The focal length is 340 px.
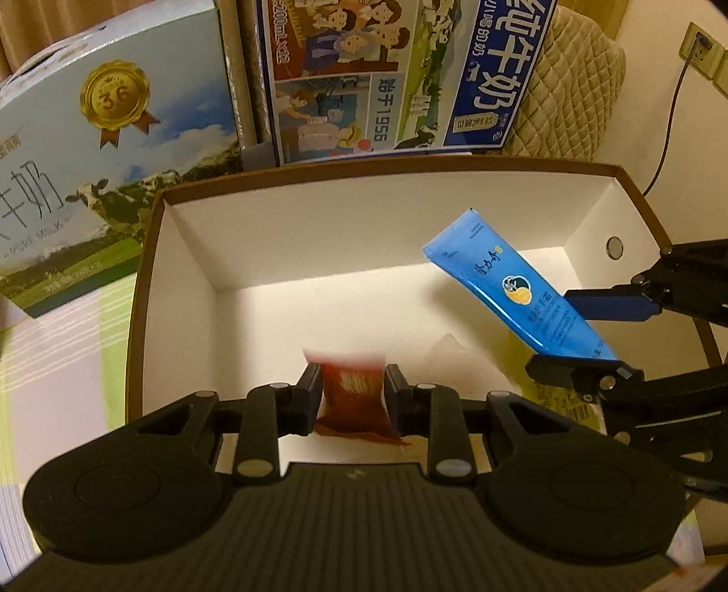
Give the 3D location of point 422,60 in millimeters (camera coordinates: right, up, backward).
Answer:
(56, 204, -244)

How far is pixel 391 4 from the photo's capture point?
0.190 meters

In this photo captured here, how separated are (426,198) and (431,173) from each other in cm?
2.2

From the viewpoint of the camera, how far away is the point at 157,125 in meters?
0.169

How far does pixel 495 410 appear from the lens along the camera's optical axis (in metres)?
0.083

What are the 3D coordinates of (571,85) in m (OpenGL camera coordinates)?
(0.341, 0.333, -0.389)

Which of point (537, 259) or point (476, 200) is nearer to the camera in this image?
point (476, 200)

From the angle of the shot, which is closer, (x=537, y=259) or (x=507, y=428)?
(x=507, y=428)

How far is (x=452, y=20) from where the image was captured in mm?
208

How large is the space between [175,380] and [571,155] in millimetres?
685

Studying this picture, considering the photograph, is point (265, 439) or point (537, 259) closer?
point (265, 439)

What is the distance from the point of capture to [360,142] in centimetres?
31.8

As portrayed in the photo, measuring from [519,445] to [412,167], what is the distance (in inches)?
6.05

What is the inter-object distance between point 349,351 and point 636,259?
0.793ft

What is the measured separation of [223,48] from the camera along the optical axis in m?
0.150

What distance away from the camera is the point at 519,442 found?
0.066 metres

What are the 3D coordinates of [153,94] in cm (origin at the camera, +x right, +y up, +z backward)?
(-12.4, 12.0, -15.1)

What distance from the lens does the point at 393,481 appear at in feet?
0.190

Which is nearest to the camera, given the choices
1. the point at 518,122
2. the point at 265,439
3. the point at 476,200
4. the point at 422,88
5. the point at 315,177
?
the point at 265,439

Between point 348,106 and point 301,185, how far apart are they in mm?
148

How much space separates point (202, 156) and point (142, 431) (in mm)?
197

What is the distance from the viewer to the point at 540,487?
0.165ft

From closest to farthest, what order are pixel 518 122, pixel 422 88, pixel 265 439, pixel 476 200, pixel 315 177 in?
pixel 265 439, pixel 315 177, pixel 476 200, pixel 422 88, pixel 518 122
